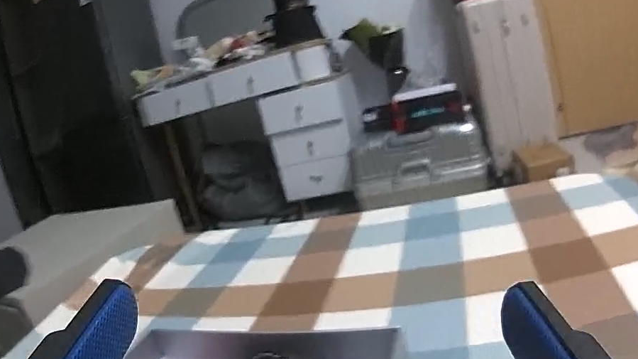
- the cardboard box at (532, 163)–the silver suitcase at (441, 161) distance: 0.320m
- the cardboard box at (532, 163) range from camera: 1.355m
